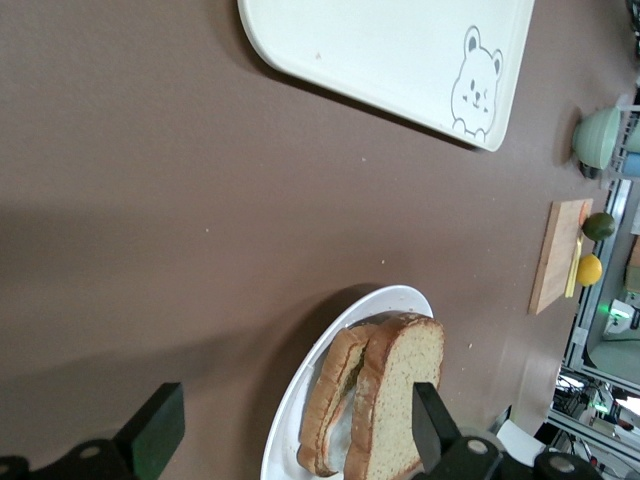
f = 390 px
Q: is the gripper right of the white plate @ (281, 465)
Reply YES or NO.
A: YES
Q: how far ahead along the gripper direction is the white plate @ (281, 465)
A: Approx. 11 centimeters.
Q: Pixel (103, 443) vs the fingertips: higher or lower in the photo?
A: Lower.
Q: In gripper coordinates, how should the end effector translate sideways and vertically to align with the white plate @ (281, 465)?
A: Left 2 centimeters, down 11 centimeters.
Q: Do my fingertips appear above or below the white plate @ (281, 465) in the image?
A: Above.
